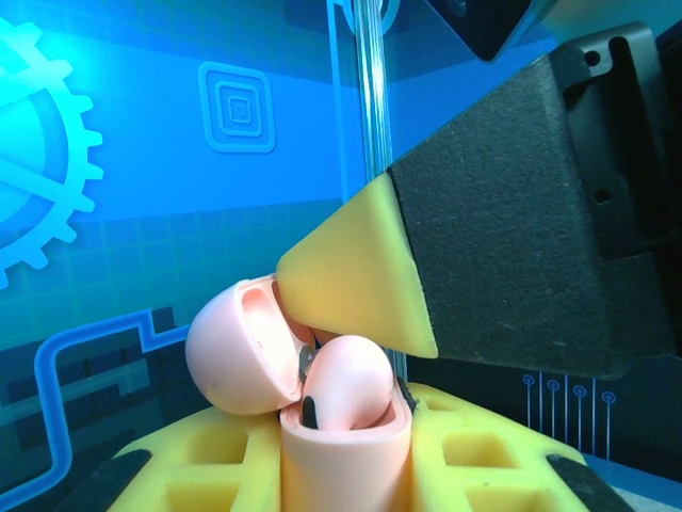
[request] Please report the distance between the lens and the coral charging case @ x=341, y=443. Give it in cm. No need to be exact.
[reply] The camera is 6 cm from the coral charging case @ x=341, y=443.
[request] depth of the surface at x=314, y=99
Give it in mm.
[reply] Estimated at 669 mm.
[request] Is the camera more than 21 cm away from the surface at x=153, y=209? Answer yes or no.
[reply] yes
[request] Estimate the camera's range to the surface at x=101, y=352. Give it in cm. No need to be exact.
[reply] About 45 cm.
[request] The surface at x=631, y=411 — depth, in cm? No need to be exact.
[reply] Its depth is about 57 cm.
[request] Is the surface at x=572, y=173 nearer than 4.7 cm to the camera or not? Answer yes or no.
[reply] no
